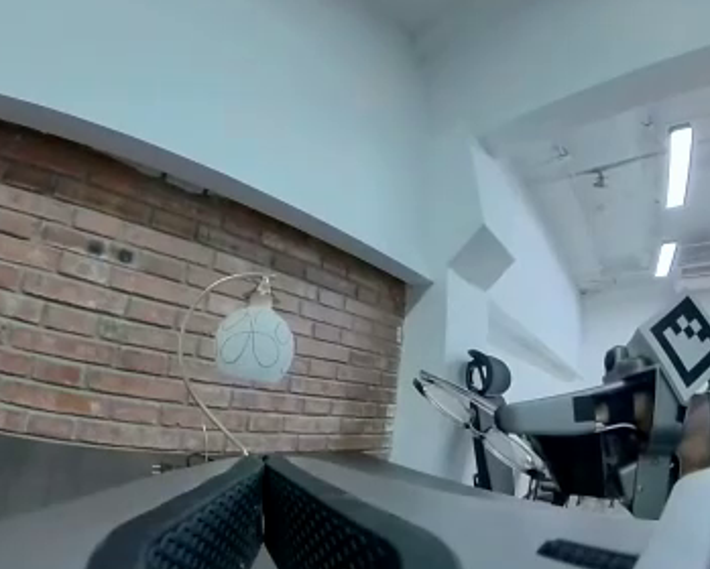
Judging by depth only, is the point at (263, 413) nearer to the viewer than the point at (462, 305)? yes
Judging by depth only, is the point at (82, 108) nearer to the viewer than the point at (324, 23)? yes
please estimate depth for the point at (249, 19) ~82.9 centimeters
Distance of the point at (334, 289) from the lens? ~106.6 centimeters
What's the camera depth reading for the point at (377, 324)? ~120.9 centimeters
